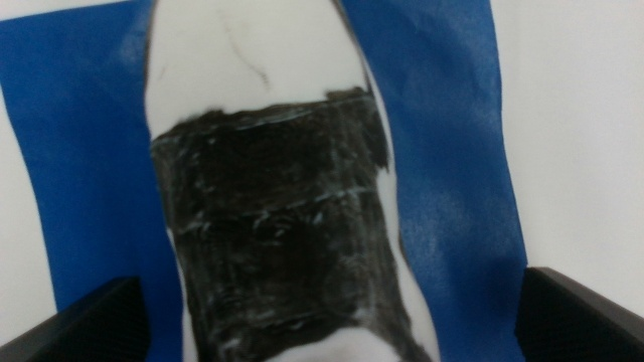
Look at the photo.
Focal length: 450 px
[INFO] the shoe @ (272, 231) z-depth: 81 mm
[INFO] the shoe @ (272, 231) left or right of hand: left
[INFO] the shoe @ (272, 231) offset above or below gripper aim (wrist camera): up: 35 mm
